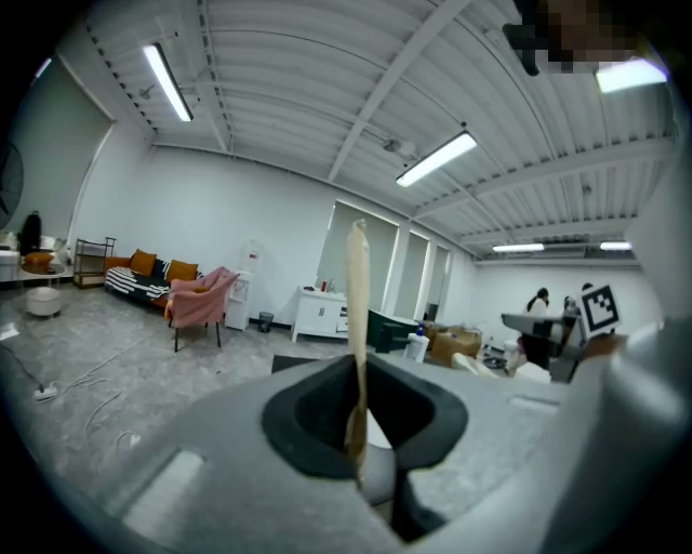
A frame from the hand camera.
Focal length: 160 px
Is it the case that the surface at (307, 317) is closer to the camera than the surface at (413, 295)?
(A) Yes
(B) No
A

What is the distance between the camera and the surface at (257, 274)?
(A) 1.1 metres
(B) 2.3 metres
B

Is distance camera to the surface at (277, 233) smaller than 1 metre?
(A) No
(B) Yes
A

